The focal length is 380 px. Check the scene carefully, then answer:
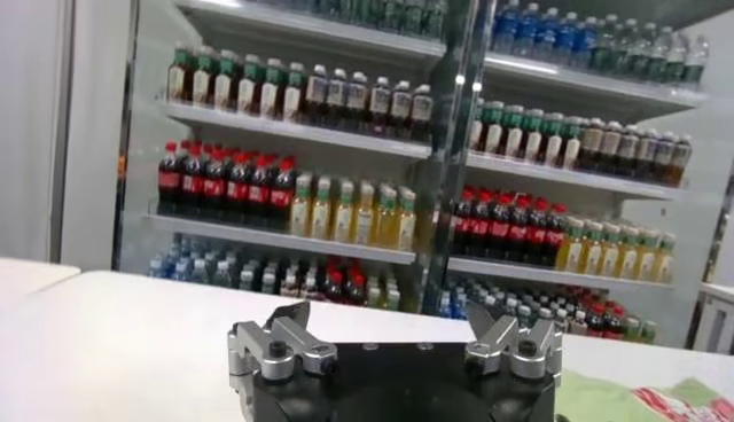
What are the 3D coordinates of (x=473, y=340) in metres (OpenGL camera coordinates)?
(0.139, -0.170, -0.510)

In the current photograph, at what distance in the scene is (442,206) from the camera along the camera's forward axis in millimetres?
1185

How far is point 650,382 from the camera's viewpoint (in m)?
0.478

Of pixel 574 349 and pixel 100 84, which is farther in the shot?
pixel 100 84

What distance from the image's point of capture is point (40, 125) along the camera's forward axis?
166.8 cm

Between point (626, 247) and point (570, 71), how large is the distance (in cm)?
66.3

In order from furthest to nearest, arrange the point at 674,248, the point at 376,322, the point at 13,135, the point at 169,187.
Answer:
the point at 13,135 → the point at 674,248 → the point at 169,187 → the point at 376,322

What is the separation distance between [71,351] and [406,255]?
1004 millimetres

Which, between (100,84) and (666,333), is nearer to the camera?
(666,333)

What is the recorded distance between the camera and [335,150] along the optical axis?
1515mm

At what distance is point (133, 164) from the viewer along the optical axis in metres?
1.141

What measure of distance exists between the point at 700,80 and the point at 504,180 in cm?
79.1

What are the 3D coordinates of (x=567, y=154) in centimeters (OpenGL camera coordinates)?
(70.5, 21.8, -134.5)

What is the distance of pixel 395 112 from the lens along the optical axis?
50.51 inches

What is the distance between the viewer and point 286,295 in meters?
1.261

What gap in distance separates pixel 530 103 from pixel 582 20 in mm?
329

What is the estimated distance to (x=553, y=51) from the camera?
133.5 centimetres

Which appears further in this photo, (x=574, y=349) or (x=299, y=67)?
(x=299, y=67)

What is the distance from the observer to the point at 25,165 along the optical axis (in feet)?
5.542

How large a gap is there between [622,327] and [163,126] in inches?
75.27

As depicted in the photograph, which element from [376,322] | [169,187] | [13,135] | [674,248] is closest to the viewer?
[376,322]

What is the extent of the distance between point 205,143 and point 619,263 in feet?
5.155

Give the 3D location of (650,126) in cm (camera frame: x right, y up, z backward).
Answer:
(124.7, 39.3, -165.9)
